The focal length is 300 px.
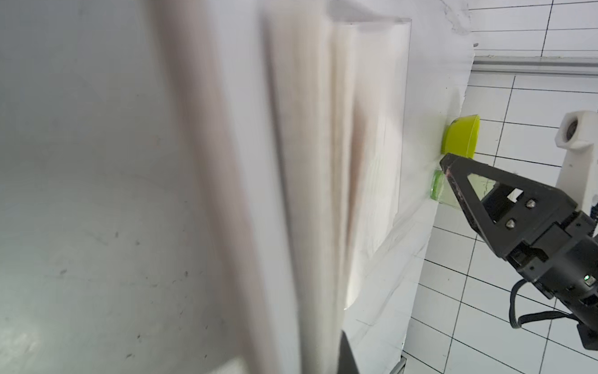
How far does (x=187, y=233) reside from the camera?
16.5 cm

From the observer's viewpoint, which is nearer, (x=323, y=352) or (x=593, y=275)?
(x=323, y=352)

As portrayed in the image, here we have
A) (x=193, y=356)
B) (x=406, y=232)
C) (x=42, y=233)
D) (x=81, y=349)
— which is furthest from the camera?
(x=406, y=232)

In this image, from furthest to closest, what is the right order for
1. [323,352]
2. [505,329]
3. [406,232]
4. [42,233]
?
1. [505,329]
2. [406,232]
3. [42,233]
4. [323,352]

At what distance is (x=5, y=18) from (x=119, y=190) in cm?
6.4

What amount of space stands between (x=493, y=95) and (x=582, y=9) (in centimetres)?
24.8

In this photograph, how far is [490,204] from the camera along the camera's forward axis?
0.26 m

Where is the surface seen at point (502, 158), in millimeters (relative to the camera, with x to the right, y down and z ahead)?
(482, -65, 704)

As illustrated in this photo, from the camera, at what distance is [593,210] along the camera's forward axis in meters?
0.25

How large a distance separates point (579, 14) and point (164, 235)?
72.4cm

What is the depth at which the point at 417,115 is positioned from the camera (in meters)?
0.44

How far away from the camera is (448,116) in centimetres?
61.6

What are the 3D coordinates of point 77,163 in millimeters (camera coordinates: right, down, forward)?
(-83, -8, 116)

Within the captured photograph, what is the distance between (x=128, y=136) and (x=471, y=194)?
25.1cm

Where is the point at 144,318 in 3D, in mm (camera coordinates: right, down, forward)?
(-77, 61, 157)

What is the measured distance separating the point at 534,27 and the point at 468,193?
20.77 inches

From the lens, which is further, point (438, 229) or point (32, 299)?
point (438, 229)

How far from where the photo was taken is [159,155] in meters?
0.14

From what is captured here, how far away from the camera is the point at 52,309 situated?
4.81 inches

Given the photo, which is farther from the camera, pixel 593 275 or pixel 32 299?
pixel 593 275

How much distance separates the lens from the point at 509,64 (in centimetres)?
69.1

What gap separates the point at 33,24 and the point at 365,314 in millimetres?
454

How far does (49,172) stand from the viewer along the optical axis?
0.11 meters
